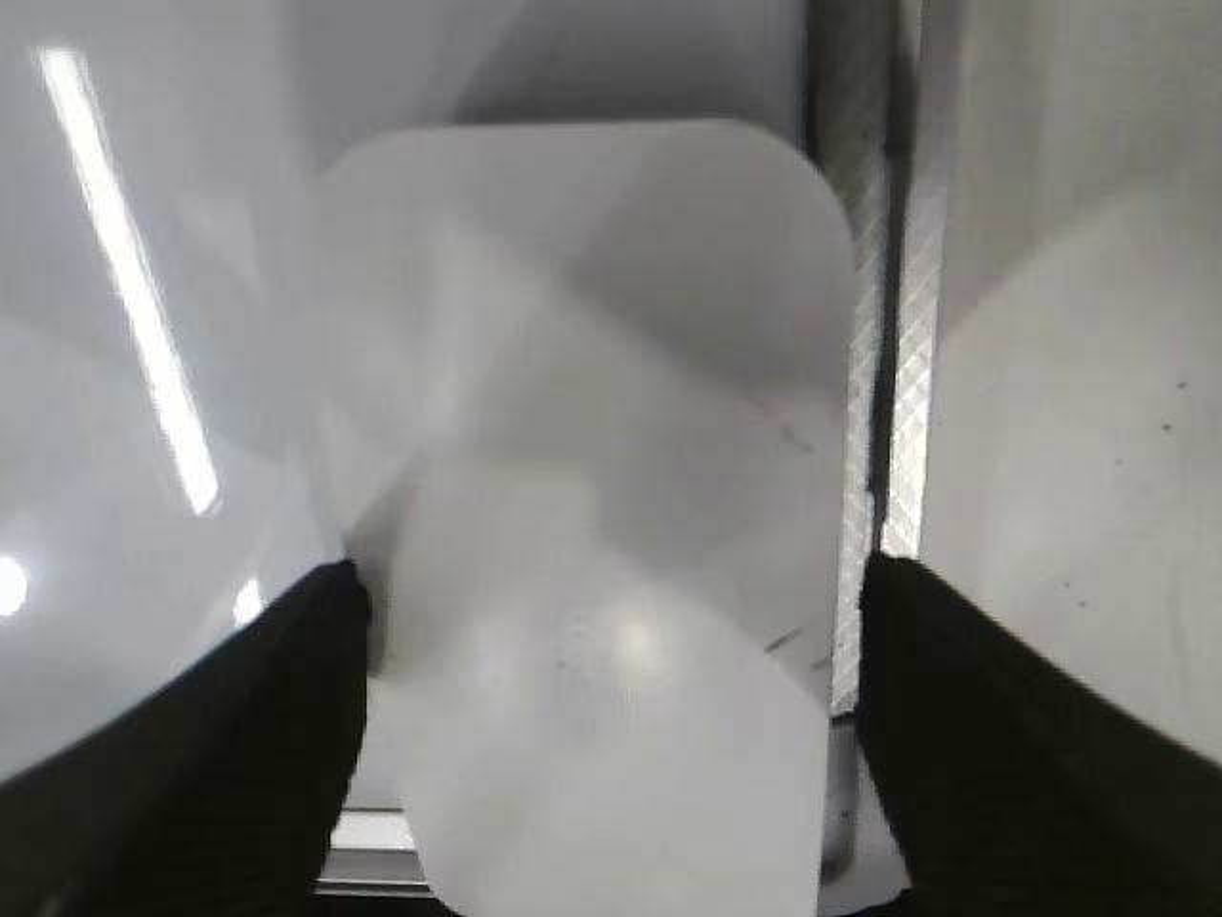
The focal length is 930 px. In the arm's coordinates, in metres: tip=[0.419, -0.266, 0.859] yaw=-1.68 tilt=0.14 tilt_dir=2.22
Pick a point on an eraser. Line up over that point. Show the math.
Eraser: at (590, 514)
Going straight down, the gripper lands at: (606, 620)
Error right in the image ≈ -0.002 m
Error up in the image ≈ 0.019 m
Image right, in the arm's axes = (cos(yaw), sin(yaw)) = (cos(-1.68), sin(-1.68)) = (-0.109, -0.994)
Image up, in the arm's axes = (-sin(yaw), cos(yaw)) = (0.994, -0.109)
Move = error right × image right + error up × image up = -0.002 × (-0.109, -0.994) + 0.019 × (0.994, -0.109) = (0.019, 0.000) m
Target = tip + move = (0.419, -0.266) + (0.019, 0.000) = (0.438, -0.266) m
Distance to move = √(0.019² + 0.000²) = 0.019 m
Lined up before the move (within 0.02 m)? 0.019 < 0.02, so yes
